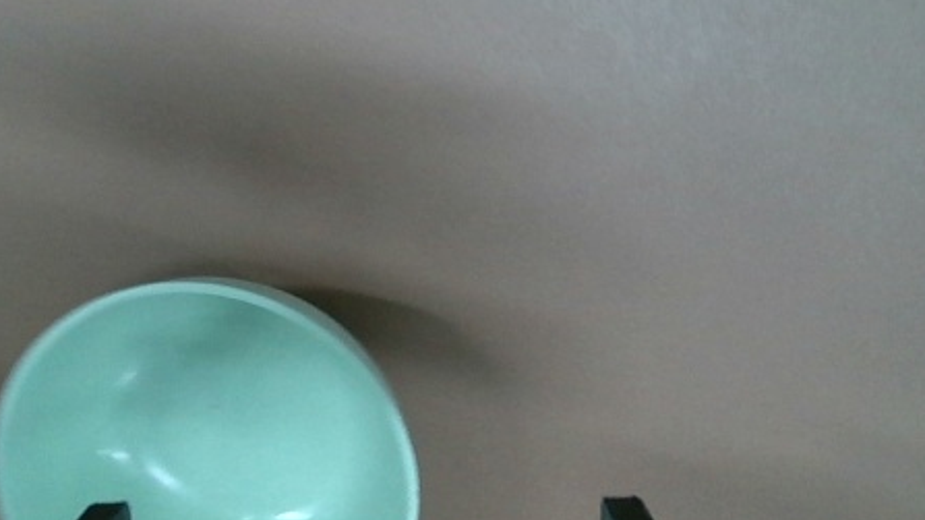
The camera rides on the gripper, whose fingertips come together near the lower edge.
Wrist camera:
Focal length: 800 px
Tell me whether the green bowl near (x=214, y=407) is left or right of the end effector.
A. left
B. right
A
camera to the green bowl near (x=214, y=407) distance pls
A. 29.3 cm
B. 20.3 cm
A
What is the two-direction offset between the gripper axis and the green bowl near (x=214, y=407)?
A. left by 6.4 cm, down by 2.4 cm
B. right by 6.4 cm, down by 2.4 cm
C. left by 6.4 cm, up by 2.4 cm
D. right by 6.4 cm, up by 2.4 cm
A
